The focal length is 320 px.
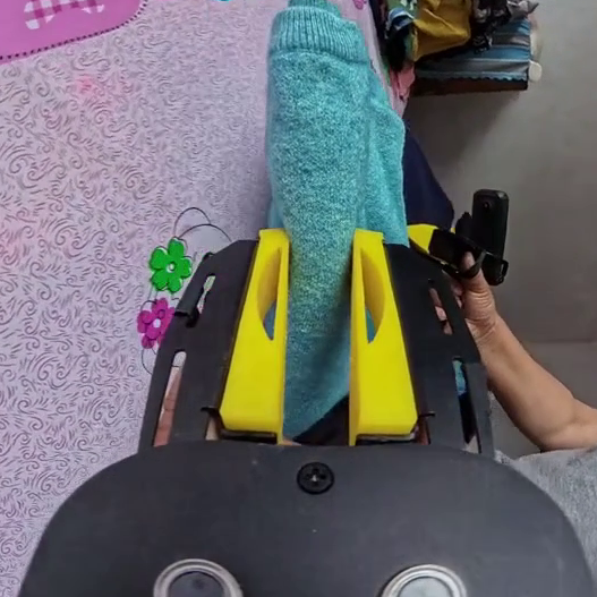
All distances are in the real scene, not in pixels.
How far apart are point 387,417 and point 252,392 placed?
0.102 ft

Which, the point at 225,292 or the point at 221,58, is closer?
the point at 225,292

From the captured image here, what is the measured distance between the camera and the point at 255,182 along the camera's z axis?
0.208 meters

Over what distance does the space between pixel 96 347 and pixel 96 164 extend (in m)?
0.076

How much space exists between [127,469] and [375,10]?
915mm

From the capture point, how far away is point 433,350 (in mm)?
80

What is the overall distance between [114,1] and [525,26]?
164.8 centimetres

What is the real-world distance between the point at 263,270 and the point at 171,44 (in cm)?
13.6

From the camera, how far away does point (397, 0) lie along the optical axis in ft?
1.715

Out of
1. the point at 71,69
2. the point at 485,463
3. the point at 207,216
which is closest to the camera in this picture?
the point at 485,463

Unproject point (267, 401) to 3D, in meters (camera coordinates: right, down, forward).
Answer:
(-0.007, 0.024, 0.072)

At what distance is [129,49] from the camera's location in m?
0.105

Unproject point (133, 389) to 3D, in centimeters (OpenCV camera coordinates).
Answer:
(-7.8, 4.5, 13.9)

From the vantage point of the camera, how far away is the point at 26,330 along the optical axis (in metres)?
0.092

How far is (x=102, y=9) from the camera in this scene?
0.086 metres

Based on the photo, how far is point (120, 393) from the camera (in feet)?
0.435

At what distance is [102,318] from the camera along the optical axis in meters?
0.123

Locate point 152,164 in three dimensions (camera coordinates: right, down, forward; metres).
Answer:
(-0.071, -0.061, 0.134)

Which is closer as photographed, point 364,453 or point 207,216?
point 364,453

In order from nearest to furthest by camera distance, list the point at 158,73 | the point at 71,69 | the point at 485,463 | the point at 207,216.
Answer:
1. the point at 485,463
2. the point at 71,69
3. the point at 158,73
4. the point at 207,216

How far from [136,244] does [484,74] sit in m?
1.609

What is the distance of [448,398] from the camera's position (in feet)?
0.230
